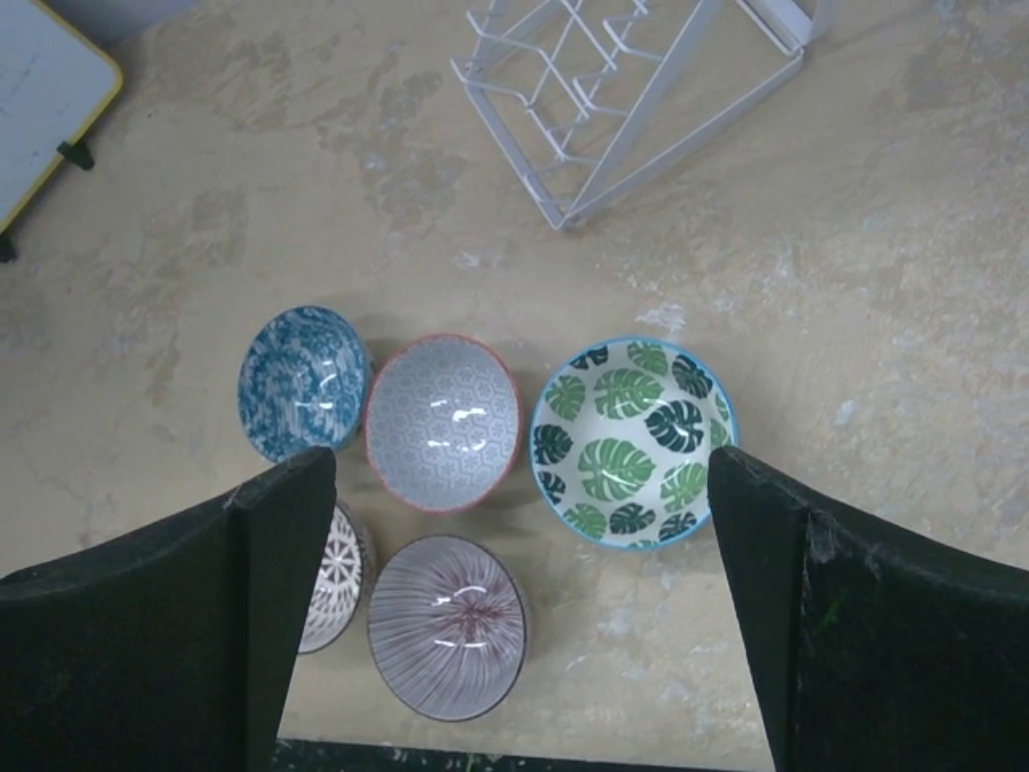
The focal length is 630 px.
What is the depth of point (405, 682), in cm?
40.3
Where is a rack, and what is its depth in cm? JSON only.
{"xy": [587, 68], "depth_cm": 46.5}
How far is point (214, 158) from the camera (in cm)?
60.2
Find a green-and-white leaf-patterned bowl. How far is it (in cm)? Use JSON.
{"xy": [631, 418], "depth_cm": 41.2}
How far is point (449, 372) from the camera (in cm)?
42.4
